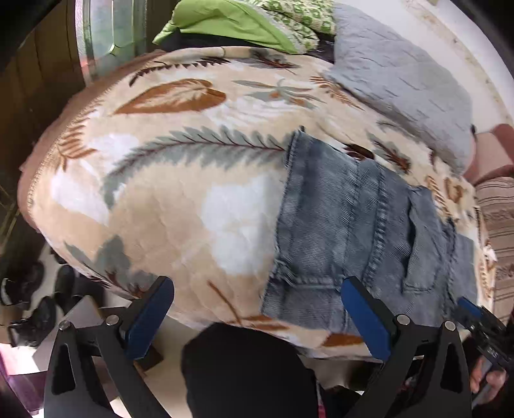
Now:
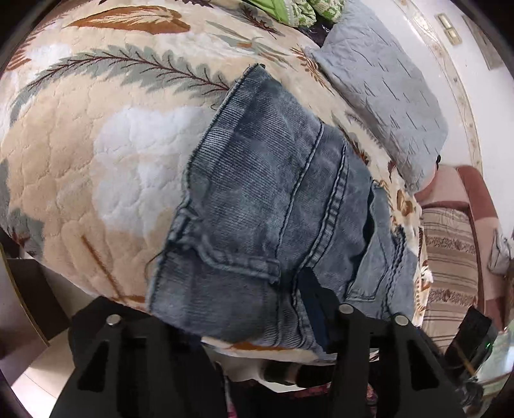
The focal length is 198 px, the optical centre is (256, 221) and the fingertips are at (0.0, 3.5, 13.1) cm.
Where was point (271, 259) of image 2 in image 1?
[339, 274]
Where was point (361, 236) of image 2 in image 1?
[406, 242]
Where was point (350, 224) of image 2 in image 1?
[395, 236]
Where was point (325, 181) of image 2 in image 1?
[370, 208]
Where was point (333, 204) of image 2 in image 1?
[380, 224]
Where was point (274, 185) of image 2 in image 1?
[334, 224]
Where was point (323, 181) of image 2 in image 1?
[369, 208]
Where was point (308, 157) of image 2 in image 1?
[354, 195]
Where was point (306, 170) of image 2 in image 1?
[355, 206]
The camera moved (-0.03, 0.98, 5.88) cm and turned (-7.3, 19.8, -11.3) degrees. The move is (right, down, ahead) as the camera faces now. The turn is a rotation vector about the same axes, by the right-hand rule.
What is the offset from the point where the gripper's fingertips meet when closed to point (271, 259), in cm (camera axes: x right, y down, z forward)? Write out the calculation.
In image 1: (339, 274)
Lens distortion: too large to triangulate
Depth: about 11.1 cm
Right of the camera = (x - centre x) * depth / focal length = (271 - 256) * 11.1 / 198 = 0.8 cm
Down from the camera = (y - centre y) * depth / focal length = (259 - 221) * 11.1 / 198 = 2.1 cm
From the fingertips = (right, down, depth) - fingertips = (0.8, 2.1, 11.1) - (0.0, 3.5, 13.1) = (0.8, -1.4, -2.0) cm
Between the fingers? no
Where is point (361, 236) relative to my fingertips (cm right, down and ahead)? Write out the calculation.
In image 1: (406, 242)
Lens distortion: too large to triangulate
Depth: about 14.7 cm
Right of the camera: about 8.7 cm
Down from the camera: about 1.3 cm
From the fingertips = (right, down, depth) - fingertips = (8.7, 1.3, 14.7) - (0.0, 3.5, 13.1) = (8.7, -2.2, 1.6) cm
Between the fingers? no
